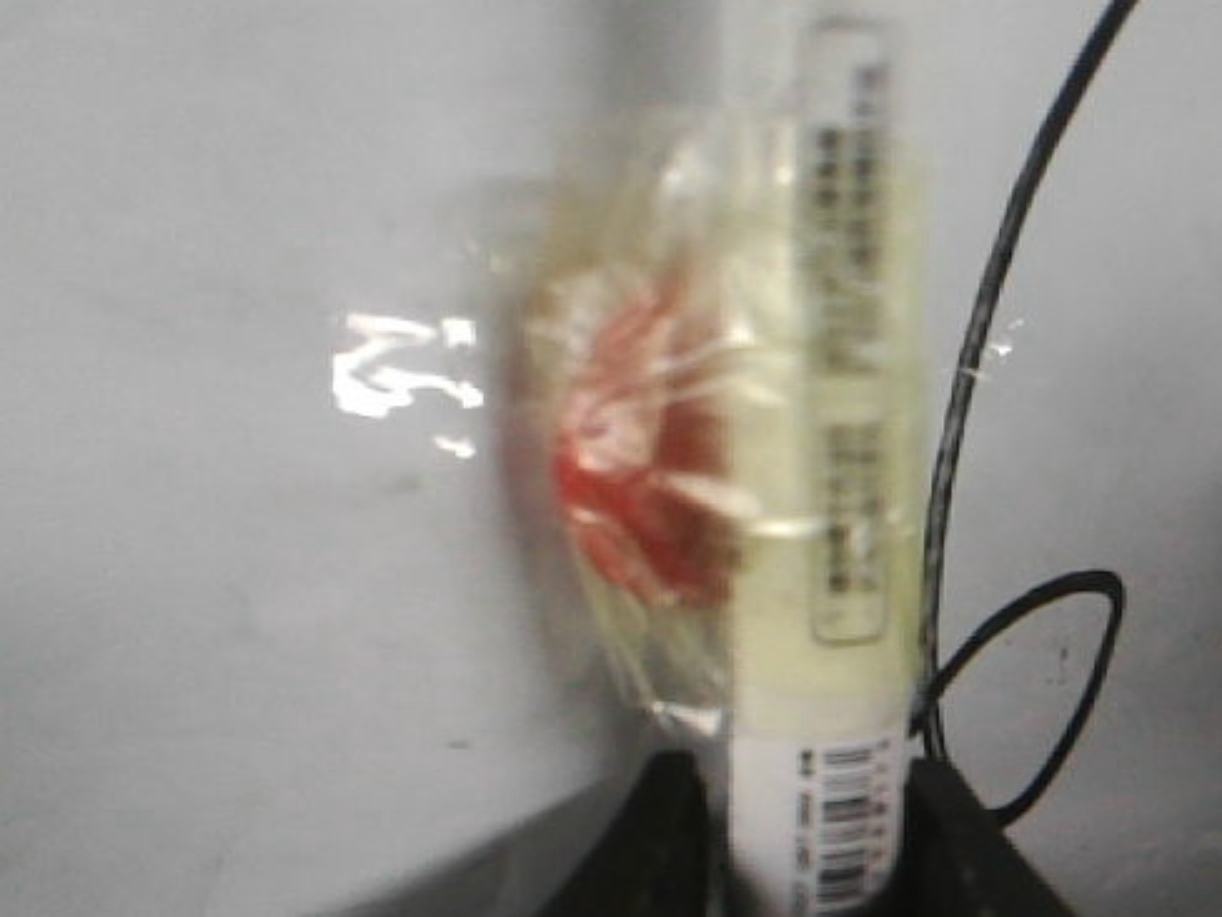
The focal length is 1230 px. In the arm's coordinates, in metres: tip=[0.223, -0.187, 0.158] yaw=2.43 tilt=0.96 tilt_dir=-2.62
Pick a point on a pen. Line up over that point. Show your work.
Pen: at (835, 449)
Going straight down, the gripper lands at: (793, 850)
Error right in the picture ≈ -0.014 m (measured in the arm's xy plane; from this camera angle, the point appears right of the landing spot)
Error up in the picture ≈ 0.022 m
Picture right, in the arm's axes = (cos(yaw), sin(yaw)) = (cos(2.43), sin(2.43)) = (-0.757, 0.653)
Picture up, in the arm's axes = (-sin(yaw), cos(yaw)) = (-0.653, -0.757)
Move = error right × picture right + error up × picture up = -0.014 × (-0.757, 0.653) + 0.022 × (-0.653, -0.757) = (-0.004, -0.026) m
New position = tip + move = (0.223, -0.187) + (-0.004, -0.026) = (0.219, -0.213) m
Distance to move = √((-0.004)² + (-0.026)²) = 0.026 m
Lined up before moving (within 0.02 m)? 0.026 ≥ 0.02, so no
